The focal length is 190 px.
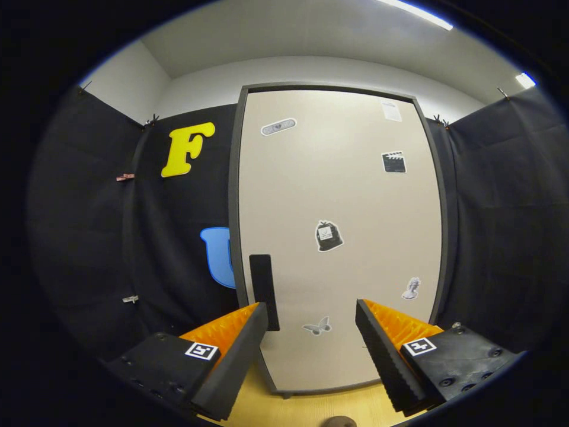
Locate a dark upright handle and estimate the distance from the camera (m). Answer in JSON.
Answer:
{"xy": [264, 290], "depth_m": 0.268}

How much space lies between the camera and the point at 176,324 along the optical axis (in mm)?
670

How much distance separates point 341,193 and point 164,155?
94.3 cm

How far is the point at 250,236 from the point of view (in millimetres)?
278

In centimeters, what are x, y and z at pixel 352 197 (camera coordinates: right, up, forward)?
(10.0, 2.7, 27.2)

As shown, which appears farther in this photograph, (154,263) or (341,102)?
(154,263)

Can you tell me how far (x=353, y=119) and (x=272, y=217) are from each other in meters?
0.23

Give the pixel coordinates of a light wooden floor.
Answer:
(305,407)

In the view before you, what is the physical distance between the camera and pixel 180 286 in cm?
72.8

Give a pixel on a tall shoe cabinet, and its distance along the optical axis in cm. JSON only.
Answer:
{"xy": [334, 196], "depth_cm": 27.4}

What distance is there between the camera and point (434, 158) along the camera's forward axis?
0.26 meters

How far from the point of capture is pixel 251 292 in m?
0.27

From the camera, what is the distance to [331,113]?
0.934ft

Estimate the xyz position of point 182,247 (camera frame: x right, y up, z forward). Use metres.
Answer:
(-0.461, -0.163, 0.771)

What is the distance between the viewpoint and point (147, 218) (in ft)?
2.50

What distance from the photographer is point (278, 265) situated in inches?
10.70

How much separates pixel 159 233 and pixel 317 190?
805mm

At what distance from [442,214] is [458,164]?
0.94 m

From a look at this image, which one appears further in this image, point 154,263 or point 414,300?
point 154,263
